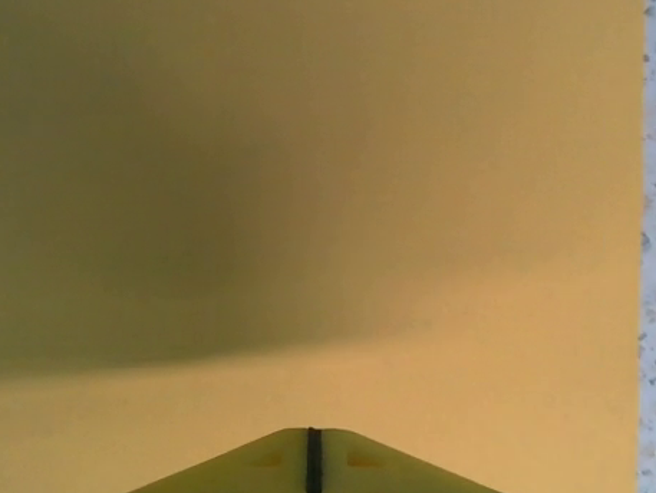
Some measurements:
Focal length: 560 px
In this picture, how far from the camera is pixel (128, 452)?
approx. 11.5 centimetres
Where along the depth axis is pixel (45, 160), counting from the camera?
approx. 9.9 centimetres
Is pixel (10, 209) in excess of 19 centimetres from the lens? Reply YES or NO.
NO
